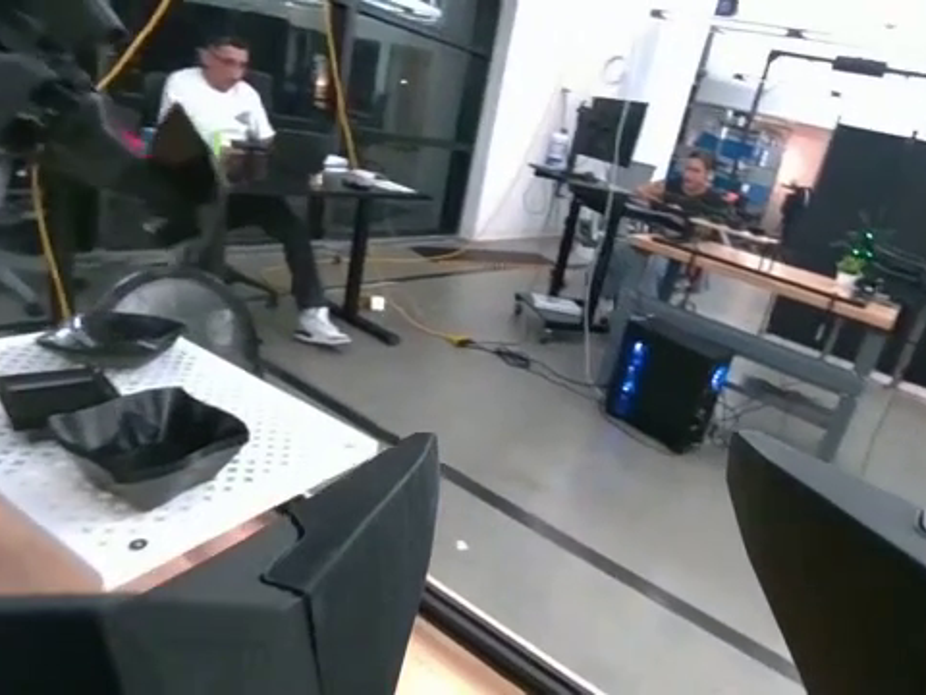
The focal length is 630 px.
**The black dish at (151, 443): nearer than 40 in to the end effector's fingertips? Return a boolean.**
true

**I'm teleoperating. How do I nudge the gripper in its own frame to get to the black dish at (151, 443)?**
left: 10.9 in / down: 6.2 in / forward: 11.1 in

